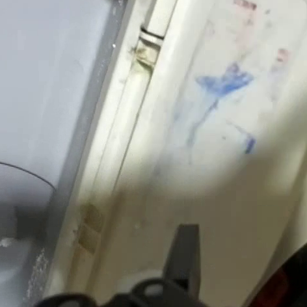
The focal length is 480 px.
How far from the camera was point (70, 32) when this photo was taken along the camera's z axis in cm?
24.5

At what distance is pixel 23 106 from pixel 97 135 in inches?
1.76

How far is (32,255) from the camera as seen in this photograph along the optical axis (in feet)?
0.926

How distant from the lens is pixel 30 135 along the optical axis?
25.8cm

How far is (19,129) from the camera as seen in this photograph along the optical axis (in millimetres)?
256

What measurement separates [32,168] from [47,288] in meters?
0.062

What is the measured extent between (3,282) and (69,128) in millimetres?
98

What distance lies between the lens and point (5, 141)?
25.7 cm

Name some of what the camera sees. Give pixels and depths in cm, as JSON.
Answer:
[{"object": "open grey tray", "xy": [16, 89], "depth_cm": 24.9}]

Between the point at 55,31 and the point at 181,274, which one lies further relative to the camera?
the point at 55,31

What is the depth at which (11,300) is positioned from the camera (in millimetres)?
285

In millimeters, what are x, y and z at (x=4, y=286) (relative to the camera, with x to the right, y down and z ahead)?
(-82, 76, 284)

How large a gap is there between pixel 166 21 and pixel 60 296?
14.0cm

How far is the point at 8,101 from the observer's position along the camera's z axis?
25.0cm

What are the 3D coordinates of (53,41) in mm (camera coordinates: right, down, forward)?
(-46, -53, 245)

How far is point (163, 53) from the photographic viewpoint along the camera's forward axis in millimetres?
222

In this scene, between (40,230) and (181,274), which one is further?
(40,230)

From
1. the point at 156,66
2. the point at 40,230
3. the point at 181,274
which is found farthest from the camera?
the point at 40,230
